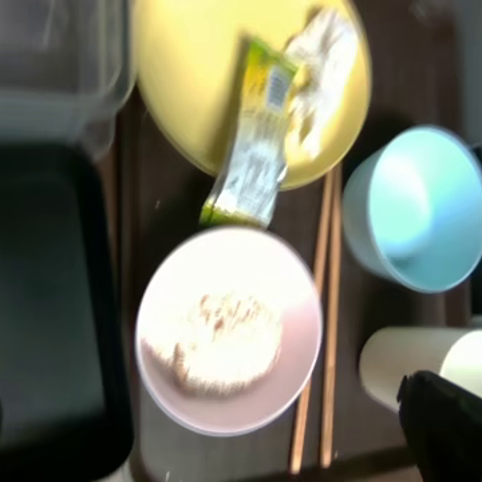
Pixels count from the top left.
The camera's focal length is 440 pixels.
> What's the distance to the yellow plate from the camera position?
roughly 301 millimeters
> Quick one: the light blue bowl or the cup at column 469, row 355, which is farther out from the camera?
the light blue bowl
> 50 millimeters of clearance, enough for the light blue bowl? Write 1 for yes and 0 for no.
0
